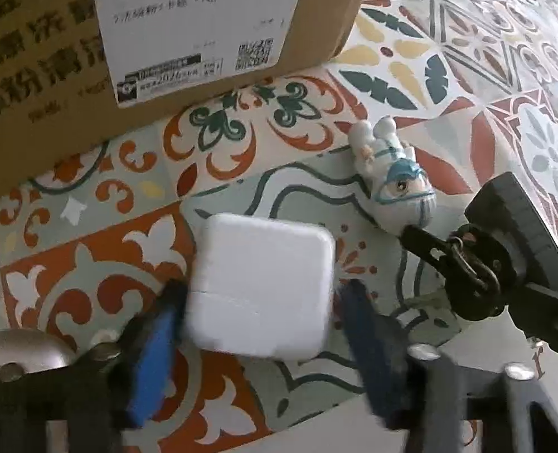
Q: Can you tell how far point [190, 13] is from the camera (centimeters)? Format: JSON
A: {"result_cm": 9.6}
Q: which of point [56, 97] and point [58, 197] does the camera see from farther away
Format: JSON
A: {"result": "point [58, 197]"}
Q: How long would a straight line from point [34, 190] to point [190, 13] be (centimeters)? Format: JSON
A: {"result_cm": 10.8}
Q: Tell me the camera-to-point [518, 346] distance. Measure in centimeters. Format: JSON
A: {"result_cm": 13.7}
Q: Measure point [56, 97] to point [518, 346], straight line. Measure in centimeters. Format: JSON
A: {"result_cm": 23.3}
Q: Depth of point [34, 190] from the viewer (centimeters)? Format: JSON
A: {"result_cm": 13.1}
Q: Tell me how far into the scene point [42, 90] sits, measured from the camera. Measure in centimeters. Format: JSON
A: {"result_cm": 9.0}
